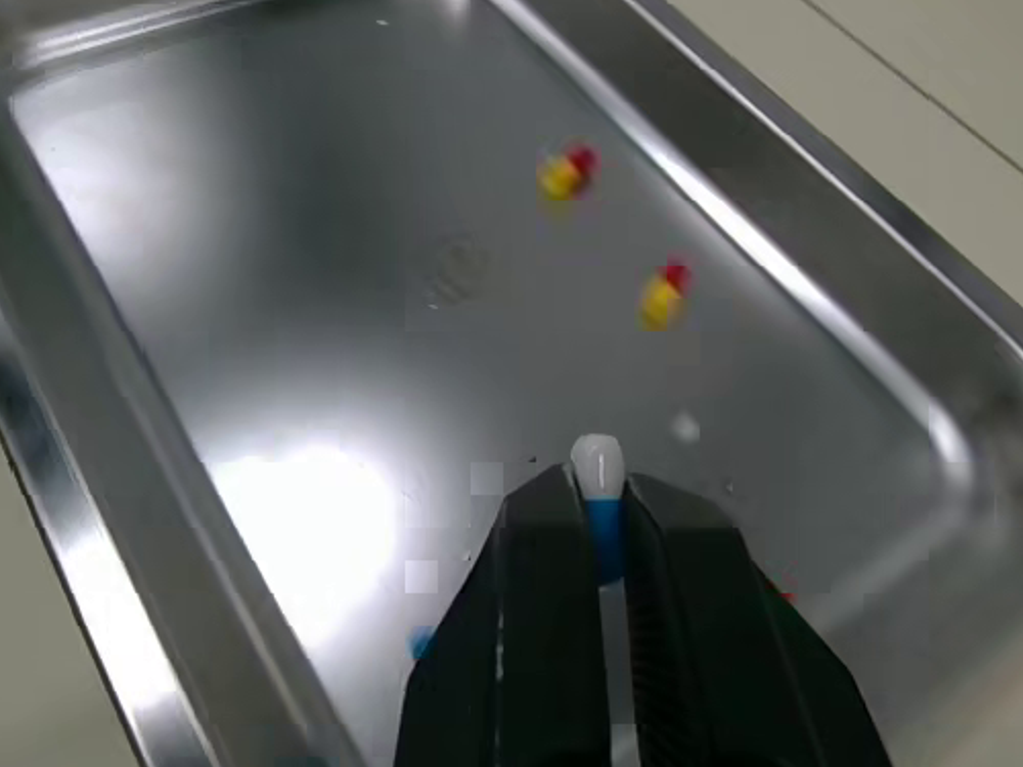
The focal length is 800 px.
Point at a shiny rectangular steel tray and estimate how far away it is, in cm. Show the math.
Location: (279, 307)
Edges: (32, 500), (843, 158)
Apparent span = sqrt((843 - 32)^2 + (500 - 158)^2) = 880 px
True span: about 21.2 cm
Distance from the camera = focal length * true span / apparent span = 800 * 21.2 / 880 = 19.3 cm
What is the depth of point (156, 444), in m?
0.18
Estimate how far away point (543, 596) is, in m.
0.07
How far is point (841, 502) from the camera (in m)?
0.19
